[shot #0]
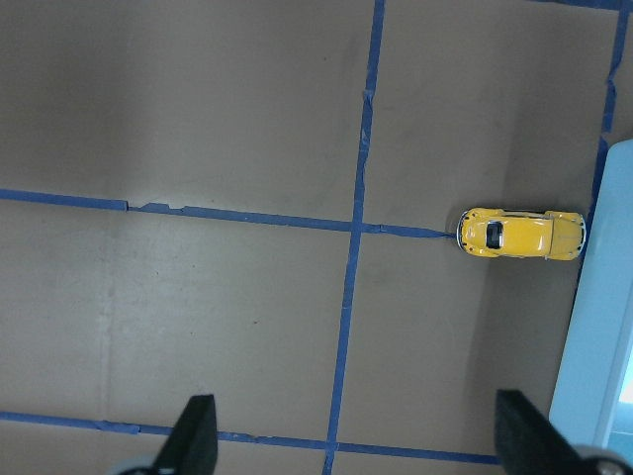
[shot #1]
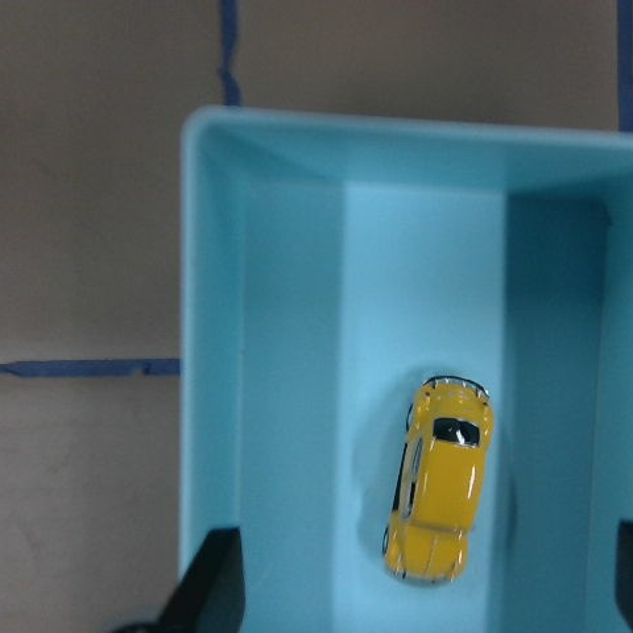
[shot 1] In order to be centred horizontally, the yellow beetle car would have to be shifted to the left.
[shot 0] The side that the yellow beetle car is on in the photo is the right.
